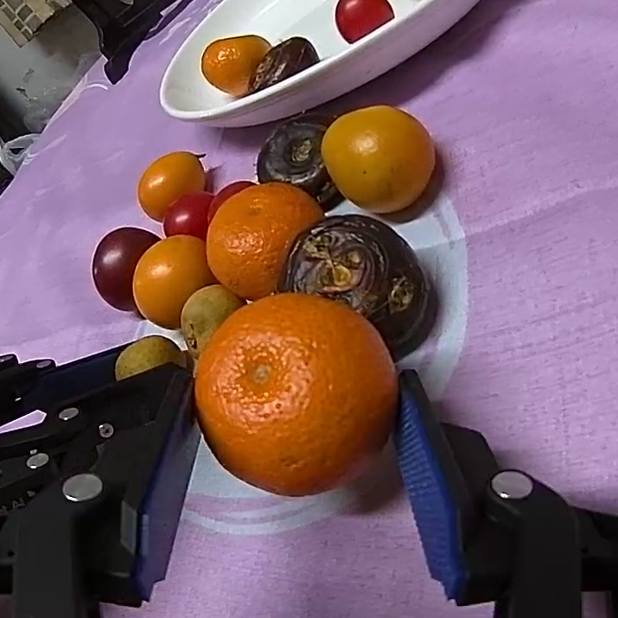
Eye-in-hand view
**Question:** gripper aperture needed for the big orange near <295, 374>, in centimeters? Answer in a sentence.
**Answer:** The estimated width of the big orange near <295, 374> is 4.4 centimeters.

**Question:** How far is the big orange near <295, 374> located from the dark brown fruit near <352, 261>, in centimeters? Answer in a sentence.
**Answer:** As the crow flies, the big orange near <295, 374> to the dark brown fruit near <352, 261> is 5.2 centimeters.

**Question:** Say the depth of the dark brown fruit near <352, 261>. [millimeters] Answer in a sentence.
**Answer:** In camera coordinates, the dark brown fruit near <352, 261> has a depth of 150 millimeters.

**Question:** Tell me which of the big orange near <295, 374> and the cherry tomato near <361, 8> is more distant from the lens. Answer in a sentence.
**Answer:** Of the two, the big orange near <295, 374> and the cherry tomato near <361, 8>, the farther is the cherry tomato.

